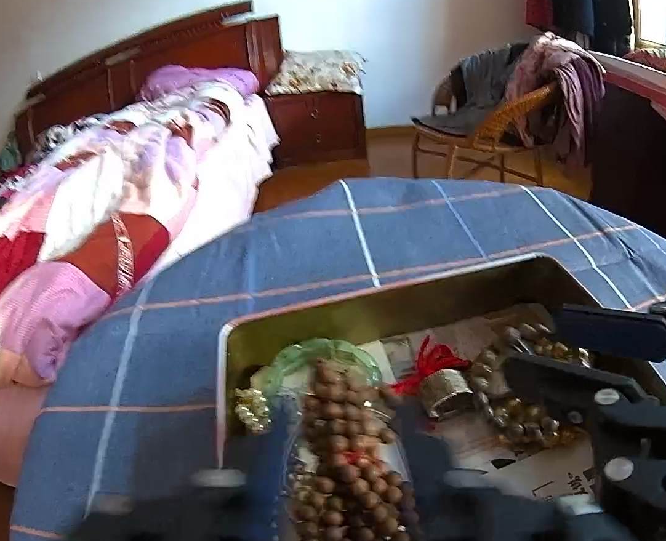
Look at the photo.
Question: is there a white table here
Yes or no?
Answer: no

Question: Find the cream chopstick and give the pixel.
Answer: no cream chopstick visible

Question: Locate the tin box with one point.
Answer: [398, 303]

